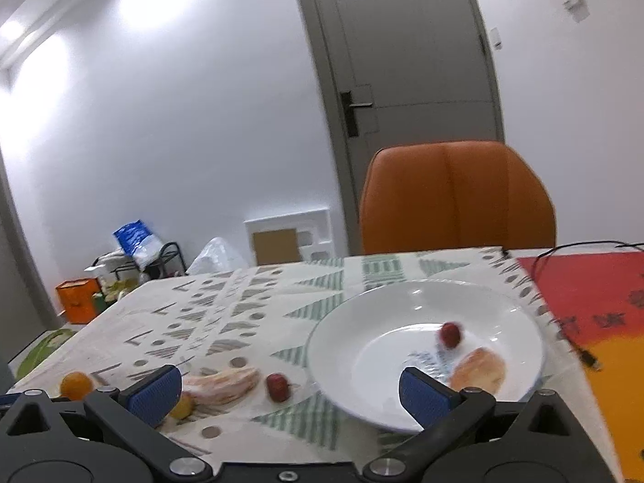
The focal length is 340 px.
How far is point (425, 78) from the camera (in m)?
1.32
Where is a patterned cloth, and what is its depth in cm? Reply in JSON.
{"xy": [211, 324], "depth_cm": 44.1}
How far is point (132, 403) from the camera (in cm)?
9.0
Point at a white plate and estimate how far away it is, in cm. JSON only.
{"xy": [383, 330], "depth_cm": 33.5}
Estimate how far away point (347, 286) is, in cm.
45.5
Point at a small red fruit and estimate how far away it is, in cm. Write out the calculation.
Location: (277, 384)
Edges: (273, 373), (283, 401)
Span in pixels = √((283 - 273)² + (401 - 373)²) = 30 px
Real span ≈ 2.6 cm
Depth = focal length × real span / span in pixels = 340 × 2.6 / 30 = 29.5 cm
